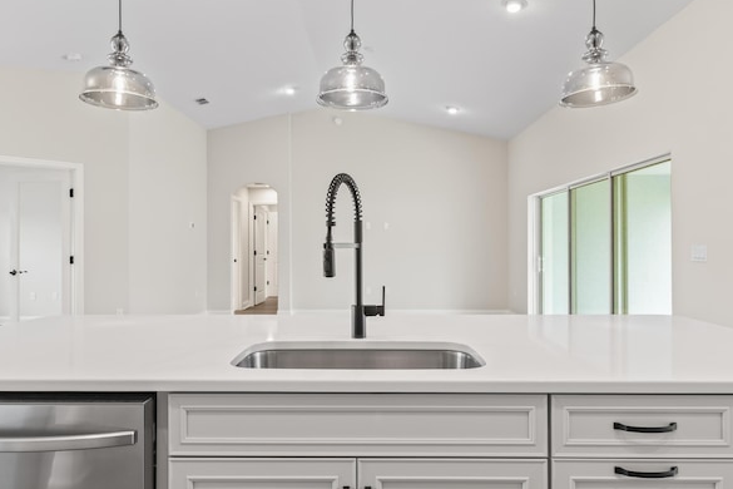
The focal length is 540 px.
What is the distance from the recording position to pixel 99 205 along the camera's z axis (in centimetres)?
601

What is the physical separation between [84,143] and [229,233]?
3.03 metres

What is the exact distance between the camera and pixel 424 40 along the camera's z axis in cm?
507

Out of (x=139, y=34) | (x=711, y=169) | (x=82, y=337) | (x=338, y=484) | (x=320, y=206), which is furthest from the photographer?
(x=320, y=206)

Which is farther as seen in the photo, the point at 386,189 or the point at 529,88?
the point at 386,189

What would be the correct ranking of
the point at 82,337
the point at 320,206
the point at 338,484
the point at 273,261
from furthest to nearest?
the point at 273,261 > the point at 320,206 > the point at 82,337 > the point at 338,484

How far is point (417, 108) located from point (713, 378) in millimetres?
6818

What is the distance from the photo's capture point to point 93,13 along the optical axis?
14.8 feet

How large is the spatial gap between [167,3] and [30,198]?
134 inches

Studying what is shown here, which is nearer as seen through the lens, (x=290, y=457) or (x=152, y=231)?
(x=290, y=457)

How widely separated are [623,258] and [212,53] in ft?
14.6

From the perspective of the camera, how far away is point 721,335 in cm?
171

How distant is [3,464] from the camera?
115cm

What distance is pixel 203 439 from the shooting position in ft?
3.84

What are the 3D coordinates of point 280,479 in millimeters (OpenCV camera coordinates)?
(-186, 506, 1162)

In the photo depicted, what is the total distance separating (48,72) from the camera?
222 inches

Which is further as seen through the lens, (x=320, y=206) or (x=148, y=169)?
(x=320, y=206)

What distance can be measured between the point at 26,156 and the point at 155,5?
7.30ft

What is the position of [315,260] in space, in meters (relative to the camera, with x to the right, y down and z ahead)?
(-0.81, 0.25, 8.56)

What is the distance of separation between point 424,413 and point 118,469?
669 mm

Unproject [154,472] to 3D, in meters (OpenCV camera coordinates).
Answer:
(-0.47, 0.50, 1.19)

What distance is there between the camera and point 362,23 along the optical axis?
490cm

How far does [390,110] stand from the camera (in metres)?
8.03
